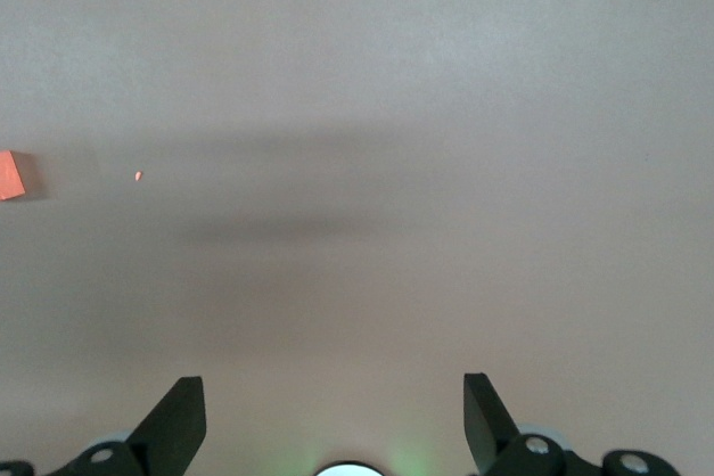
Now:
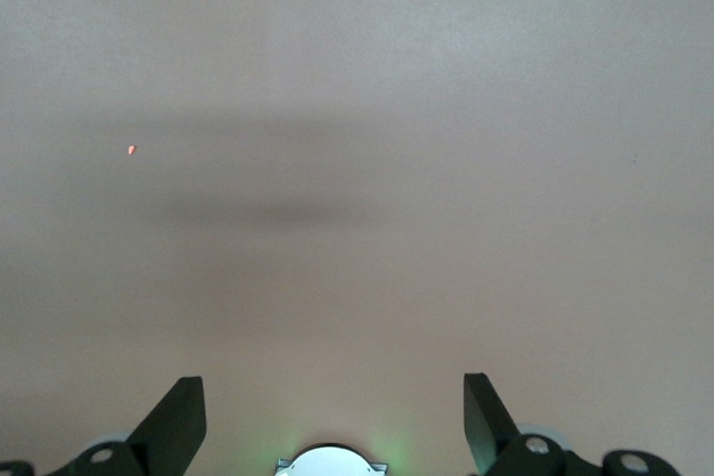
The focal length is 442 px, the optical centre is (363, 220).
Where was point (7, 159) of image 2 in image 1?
[24, 191]
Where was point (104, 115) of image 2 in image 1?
[111, 144]
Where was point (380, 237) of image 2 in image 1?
[386, 250]
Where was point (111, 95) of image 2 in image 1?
[116, 124]
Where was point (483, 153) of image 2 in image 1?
[485, 159]
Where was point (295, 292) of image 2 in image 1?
[304, 308]
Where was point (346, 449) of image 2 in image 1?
[365, 466]
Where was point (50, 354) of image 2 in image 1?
[73, 377]
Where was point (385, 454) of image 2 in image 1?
[406, 472]
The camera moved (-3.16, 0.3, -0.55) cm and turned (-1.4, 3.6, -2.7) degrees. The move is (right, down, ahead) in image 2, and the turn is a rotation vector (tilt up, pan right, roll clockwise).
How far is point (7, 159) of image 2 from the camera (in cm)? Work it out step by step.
Match in image 1: (24, 191)
Lens distortion: small
Corrected for the turn = (24, 191) rotated by (1.4, -3.6, 2.7) degrees = (-21, 161)
Parallax in x = -21 - 7 = -28 px
Pixels from centre = -21 - 363 = -384 px
Depth = (focal length * move right - pixels from centre * move ahead) / parallax = (442 * (-3.16) - (-384) * (-0.55)) / (-28) = (-1396.72 - 211.2) / (-28) = -1607.92 / (-28) = 57.4 cm
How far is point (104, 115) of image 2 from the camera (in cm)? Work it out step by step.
Match in image 1: (111, 144)
Lens distortion: small
Corrected for the turn = (111, 144) rotated by (1.4, -3.6, 2.7) degrees = (76, 117)
Parallax in x = 76 - 104 = -28 px
Pixels from centre = 76 - 363 = -287 px
Depth = (focal length * move right - pixels from centre * move ahead) / parallax = (442 * (-3.16) - (-287) * (-0.55)) / (-28) = (-1396.72 - 157.85) / (-28) = -1554.57 / (-28) = 55.5 cm
